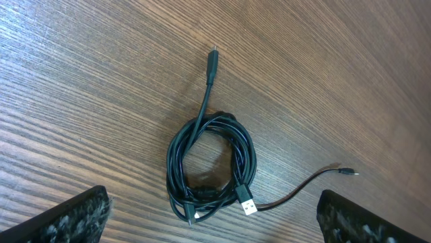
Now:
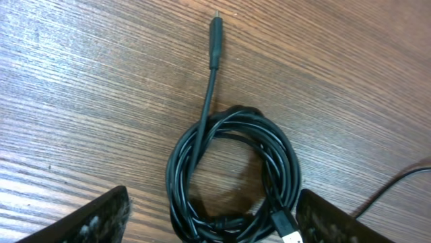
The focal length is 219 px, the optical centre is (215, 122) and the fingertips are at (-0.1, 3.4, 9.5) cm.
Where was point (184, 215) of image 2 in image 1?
[179, 183]
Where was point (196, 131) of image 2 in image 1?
[193, 125]
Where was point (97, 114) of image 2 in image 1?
[122, 104]
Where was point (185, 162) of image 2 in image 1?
[183, 147]
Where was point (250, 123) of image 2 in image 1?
[228, 124]
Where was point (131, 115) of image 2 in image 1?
[146, 108]
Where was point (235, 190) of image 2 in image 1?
[210, 171]
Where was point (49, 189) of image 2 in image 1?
[76, 155]
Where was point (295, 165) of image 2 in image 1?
[253, 157]
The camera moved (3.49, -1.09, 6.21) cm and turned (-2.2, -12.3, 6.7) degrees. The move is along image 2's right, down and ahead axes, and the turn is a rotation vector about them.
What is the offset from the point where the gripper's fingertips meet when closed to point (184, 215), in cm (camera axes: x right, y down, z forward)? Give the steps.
Match in image 1: (179, 183)
Lens distortion: small
With the camera's turn undone = (179, 183) rotated by (2.2, 12.3, -6.7) degrees = (233, 175)
Shift in x = 233 − 184 = 49 px
Pixels from centre = 233 − 215 = 18 px
Depth = (focal length × move right − pixels from centre × move ahead) / shift = (219 × 3.49 − 18 × 6.21) / 49 = (764.31 − 111.78) / 49 = 652.53 / 49 = 13.3 cm
Right of the camera = (x − centre x) × depth / focal length = (184 − 215) × 13.3 / 219 = -1.9 cm
Down from the camera = (y − centre y) × depth / focal length = (215 − 122) × 13.3 / 219 = 5.6 cm
From the fingertips = (right, down, depth) − fingertips = (-1.9, 5.6, 13.3) − (-0.1, 3.4, 9.5) = (-1.8, 2.2, 3.8) cm
Between the fingers? no
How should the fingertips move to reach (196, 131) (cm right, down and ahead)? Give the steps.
Match in image 1: (193, 125)
Lens distortion: small
With the camera's turn undone = (193, 125) rotated by (2.2, 12.3, -6.7) degrees = (240, 116)
Shift in x = 240 − 196 = 44 px
Pixels from centre = 240 − 215 = 25 px
Depth = (focal length × move right − pixels from centre × move ahead) / shift = (219 × 3.49 − 25 × 6.21) / 44 = (764.31 − 155.25) / 44 = 609.06 / 44 = 13.8 cm
Right of the camera = (x − centre x) × depth / focal length = (196 − 215) × 13.8 / 219 = -1.2 cm
Down from the camera = (y − centre y) × depth / focal length = (131 − 122) × 13.8 / 219 = 0.6 cm
From the fingertips = (right, down, depth) − fingertips = (-1.2, 0.6, 13.8) − (-0.1, 3.4, 9.5) = (-1.1, -2.8, 4.3) cm
Between the fingers? no
